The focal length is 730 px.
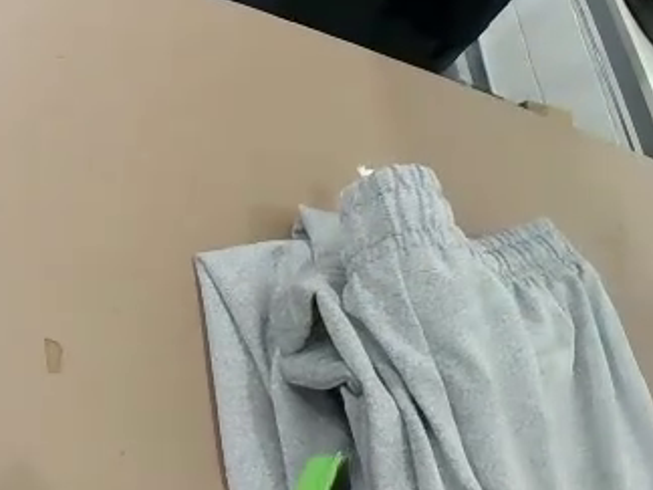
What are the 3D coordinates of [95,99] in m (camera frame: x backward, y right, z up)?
(-0.297, -0.099, 0.060)

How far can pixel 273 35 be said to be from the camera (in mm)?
383

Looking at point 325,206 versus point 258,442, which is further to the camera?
point 325,206

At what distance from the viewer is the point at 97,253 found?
0.902 ft

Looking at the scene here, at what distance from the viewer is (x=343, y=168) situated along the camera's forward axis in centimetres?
38.5

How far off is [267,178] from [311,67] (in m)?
0.085

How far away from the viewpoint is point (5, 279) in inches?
9.68

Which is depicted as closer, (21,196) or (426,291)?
(21,196)

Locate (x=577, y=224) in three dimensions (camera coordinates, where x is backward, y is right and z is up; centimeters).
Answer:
(-54.1, 19.3, 1.5)

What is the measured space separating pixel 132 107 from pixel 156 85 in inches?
0.72

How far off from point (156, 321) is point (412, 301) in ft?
0.350

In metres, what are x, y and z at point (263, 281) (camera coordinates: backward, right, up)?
(-0.323, -0.028, -0.016)

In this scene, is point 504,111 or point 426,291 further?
point 504,111

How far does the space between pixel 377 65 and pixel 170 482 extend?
11.06 inches

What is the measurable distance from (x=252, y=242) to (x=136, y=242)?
0.195 feet

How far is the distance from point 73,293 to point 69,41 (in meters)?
0.111

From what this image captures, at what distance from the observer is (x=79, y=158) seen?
0.283 meters

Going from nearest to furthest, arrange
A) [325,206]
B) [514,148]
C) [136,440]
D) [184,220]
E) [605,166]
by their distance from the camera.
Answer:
1. [136,440]
2. [184,220]
3. [325,206]
4. [514,148]
5. [605,166]

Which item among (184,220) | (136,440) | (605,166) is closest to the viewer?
(136,440)

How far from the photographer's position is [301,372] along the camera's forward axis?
303 millimetres

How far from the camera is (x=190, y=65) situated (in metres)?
0.338

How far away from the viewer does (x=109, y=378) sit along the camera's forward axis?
26.1 cm

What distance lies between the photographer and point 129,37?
0.318 m
